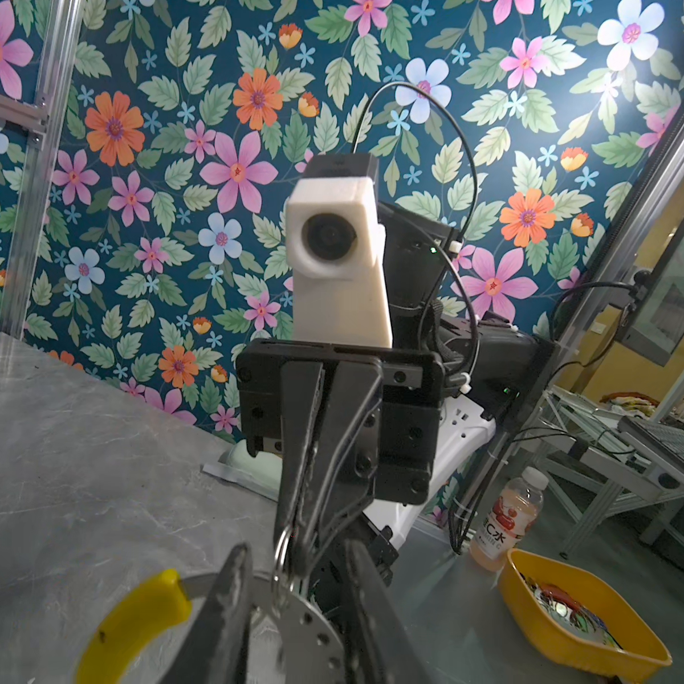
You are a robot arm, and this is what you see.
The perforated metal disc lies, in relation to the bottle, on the left side of it in the image.
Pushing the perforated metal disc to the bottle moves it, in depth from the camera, farther
